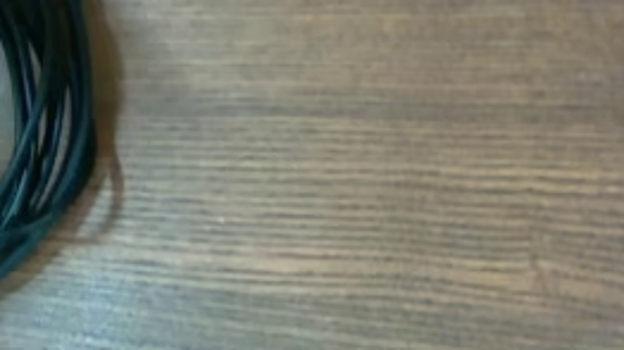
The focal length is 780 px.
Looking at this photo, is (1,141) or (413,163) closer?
(413,163)

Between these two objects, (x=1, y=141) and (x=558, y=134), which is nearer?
(x=558, y=134)

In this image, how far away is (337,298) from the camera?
0.710 feet

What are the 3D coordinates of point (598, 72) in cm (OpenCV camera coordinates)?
(7.3, -2.6, 21.4)

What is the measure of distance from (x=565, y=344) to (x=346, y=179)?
0.07 metres

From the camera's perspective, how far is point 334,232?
0.22 metres

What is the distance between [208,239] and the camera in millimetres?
226

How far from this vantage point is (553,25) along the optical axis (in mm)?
218

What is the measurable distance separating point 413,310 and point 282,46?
8.5 cm

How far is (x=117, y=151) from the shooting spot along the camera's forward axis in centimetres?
23.6

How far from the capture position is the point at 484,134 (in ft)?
0.71

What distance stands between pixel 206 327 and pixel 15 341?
64 millimetres

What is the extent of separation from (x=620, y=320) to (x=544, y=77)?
0.07 metres

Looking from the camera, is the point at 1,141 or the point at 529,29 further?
the point at 1,141

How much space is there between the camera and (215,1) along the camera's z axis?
0.781 feet

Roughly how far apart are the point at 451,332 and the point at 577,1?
0.308 feet

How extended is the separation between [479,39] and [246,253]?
0.09 metres

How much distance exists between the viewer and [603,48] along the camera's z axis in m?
0.21

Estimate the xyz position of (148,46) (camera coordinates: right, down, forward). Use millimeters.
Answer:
(-51, -40, 240)

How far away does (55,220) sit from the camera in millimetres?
228

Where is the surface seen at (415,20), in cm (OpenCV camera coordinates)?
(2.8, -4.3, 22.5)
